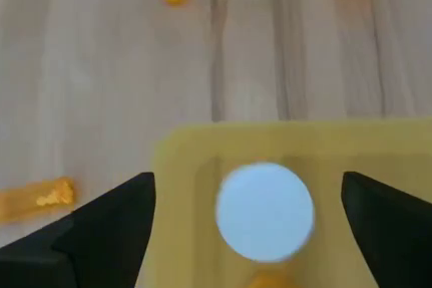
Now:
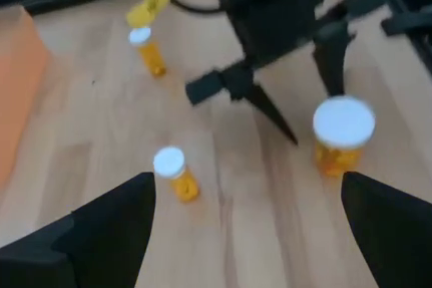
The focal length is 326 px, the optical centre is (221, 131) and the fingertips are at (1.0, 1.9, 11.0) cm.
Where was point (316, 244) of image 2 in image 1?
[316, 60]
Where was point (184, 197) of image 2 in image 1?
out of view
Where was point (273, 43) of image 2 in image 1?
out of view
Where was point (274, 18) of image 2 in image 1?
out of view
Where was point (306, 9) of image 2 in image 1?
out of view
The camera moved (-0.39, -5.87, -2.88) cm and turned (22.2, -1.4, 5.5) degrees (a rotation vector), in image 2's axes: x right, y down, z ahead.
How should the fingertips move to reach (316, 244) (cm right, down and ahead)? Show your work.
Same point in image 1: (316, 60)
Lens distortion: small
Without the rotation = (316, 60) rotated by (-22.2, 1.4, -5.5) degrees = (322, 179)
Shift in y = 179 − 244 = -65 px
Pixels from centre = 179 − 131 = 48 px
Depth = (focal length × move down − pixels from centre × move ahead) / shift = (326 × (-5.87) − 48 × (-2.88)) / (-65) = (-1913.62 − (-138.24)) / (-65) = -1775.38 / (-65) = 27.3 cm
Right of the camera = (x − centre x) × depth / focal length = (316 − 221) × 27.3 / 326 = 8.0 cm
Down from the camera = (y − centre y) × depth / focal length = (244 − 131) × 27.3 / 326 = 9.5 cm
From the fingertips = (right, down, depth) − fingertips = (8.0, 9.5, 27.3) − (1.0, 1.9, 11.0) = (7.0, 7.6, 16.3) cm
If I closed now, would that point be between the fingertips? no
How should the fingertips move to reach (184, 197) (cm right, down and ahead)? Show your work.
Same point in image 1: out of view, so can't triangulate
Estimated depth ≈ 29.9 cm
Right of the camera = (x − centre x) × depth / focal length = (184 − 221) × 29.9 / 326 = -3.4 cm
Down from the camera = (y − centre y) × depth / focal length = (197 − 131) × 29.9 / 326 = 6.1 cm
From the fingertips = (right, down, depth) − fingertips = (-3.4, 6.1, 29.9) − (1.0, 1.9, 11.0) = (-4.4, 4.2, 18.9) cm
If I closed now, would that point be between the fingertips? no
